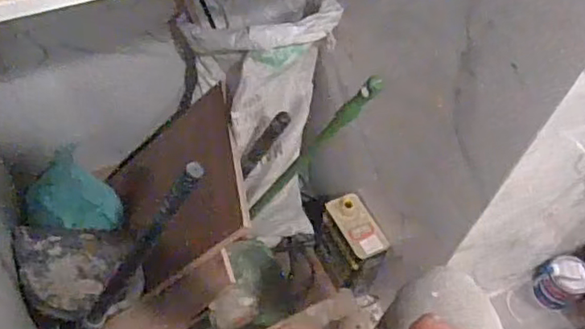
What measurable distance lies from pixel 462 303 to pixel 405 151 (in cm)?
72.5

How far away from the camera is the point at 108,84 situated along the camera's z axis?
1.56 meters

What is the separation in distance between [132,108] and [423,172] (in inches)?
31.71

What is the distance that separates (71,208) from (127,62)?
1.362 feet

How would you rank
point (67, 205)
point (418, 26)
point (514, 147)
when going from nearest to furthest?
point (514, 147) → point (418, 26) → point (67, 205)

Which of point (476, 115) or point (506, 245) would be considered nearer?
point (476, 115)

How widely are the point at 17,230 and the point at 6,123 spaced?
12.16 inches

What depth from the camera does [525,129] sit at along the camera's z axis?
2.935 feet

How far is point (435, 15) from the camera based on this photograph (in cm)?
123.2

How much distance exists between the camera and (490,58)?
0.92m

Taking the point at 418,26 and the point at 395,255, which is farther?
the point at 395,255

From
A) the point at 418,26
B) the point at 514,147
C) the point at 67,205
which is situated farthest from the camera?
the point at 67,205

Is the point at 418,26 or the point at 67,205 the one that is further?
the point at 67,205

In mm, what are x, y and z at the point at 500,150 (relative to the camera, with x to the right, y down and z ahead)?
(321, -24, 950)

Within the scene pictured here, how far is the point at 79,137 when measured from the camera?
159.0cm

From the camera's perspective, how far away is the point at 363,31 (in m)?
1.33

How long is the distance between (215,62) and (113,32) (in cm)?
30.6

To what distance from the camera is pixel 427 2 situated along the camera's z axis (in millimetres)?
1230

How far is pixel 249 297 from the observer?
158.4cm

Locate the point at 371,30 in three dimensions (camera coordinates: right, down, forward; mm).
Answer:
(171, -296, 1323)

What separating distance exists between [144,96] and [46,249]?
52.6cm

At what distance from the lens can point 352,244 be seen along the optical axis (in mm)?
1461

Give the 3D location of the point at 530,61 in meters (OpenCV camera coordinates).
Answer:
(0.327, -0.144, 0.847)
